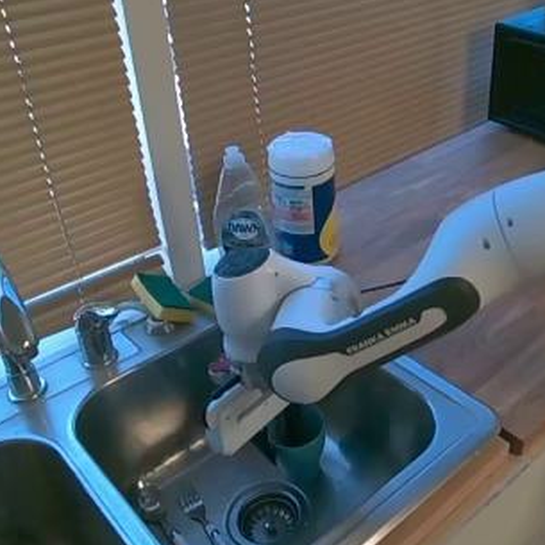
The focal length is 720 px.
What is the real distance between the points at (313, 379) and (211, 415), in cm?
19.7
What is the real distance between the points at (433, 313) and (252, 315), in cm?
23.1
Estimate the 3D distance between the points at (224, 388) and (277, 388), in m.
0.143
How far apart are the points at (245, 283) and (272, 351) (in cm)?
9.5
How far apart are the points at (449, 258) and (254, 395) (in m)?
0.349
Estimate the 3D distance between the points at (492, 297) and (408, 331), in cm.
9.7
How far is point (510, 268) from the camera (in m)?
0.743
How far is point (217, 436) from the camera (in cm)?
90.1
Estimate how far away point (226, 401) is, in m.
0.902
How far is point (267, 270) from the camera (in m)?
0.841
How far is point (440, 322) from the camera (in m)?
0.747
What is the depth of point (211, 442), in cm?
91.6
